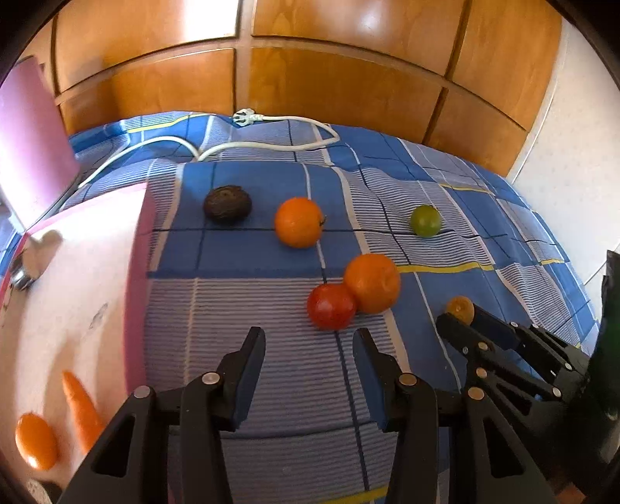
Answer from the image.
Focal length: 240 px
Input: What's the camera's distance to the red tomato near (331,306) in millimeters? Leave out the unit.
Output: 136
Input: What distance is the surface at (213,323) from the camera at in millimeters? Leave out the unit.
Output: 139
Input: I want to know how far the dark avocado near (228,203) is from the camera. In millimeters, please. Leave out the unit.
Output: 183
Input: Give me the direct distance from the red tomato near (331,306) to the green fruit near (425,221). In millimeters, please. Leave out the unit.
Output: 142
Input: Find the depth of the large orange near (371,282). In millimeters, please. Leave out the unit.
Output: 144
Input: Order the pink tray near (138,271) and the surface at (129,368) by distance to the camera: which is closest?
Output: surface at (129,368)
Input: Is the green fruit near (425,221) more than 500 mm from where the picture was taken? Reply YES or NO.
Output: NO.
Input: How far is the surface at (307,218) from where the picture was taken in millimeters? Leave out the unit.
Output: 169
